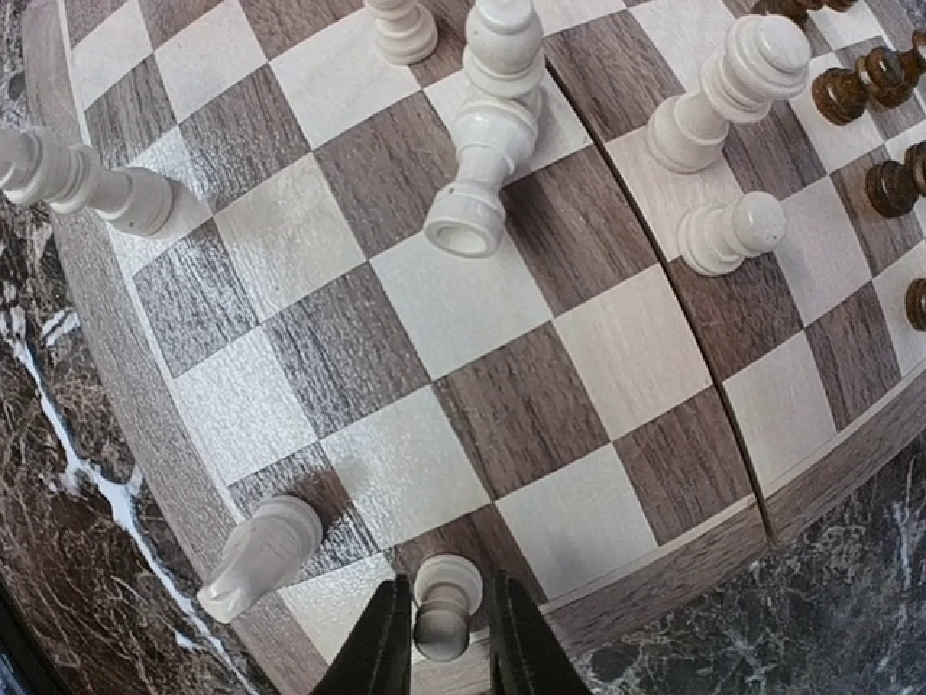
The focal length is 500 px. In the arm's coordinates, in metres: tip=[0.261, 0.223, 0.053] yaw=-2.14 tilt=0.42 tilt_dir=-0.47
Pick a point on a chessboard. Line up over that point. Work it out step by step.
Chessboard: at (576, 413)
Going straight down, the gripper lands at: (451, 600)
Gap right in the picture ≈ 0.027 m
Gap up in the picture ≈ 0.037 m
Picture right, in the arm's axes = (cos(yaw), sin(yaw)) = (cos(-2.14), sin(-2.14)) = (-0.539, -0.842)
Picture up, in the arm's axes = (-sin(yaw), cos(yaw)) = (0.842, -0.539)
Move = gap right × picture right + gap up × picture up = 0.027 × (-0.539, -0.842) + 0.037 × (0.842, -0.539) = (0.017, -0.043) m
New position = tip + move = (0.261, 0.223) + (0.017, -0.043) = (0.278, 0.180) m
Length of the move = √(0.017² + (-0.043)²) = 0.046 m
Lined up to begin with (within 0.02 m)? 0.046 ≥ 0.02, so no
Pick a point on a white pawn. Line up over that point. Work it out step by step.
White pawn: at (718, 235)
Going straight down, the gripper lands at: (451, 600)
Gap right in the picture ≈ 0.055 m
Gap up in the picture ≈ 0.074 m
Picture right, in the arm's axes = (cos(yaw), sin(yaw)) = (cos(-2.14), sin(-2.14)) = (-0.539, -0.842)
Picture up, in the arm's axes = (-sin(yaw), cos(yaw)) = (0.842, -0.539)
Move = gap right × picture right + gap up × picture up = 0.055 × (-0.539, -0.842) + 0.074 × (0.842, -0.539) = (0.033, -0.086) m
New position = tip + move = (0.261, 0.223) + (0.033, -0.086) = (0.294, 0.137) m
Length of the move = √(0.033² + (-0.086)²) = 0.092 m
Lined up to begin with (within 0.02 m)? 0.092 ≥ 0.02, so no
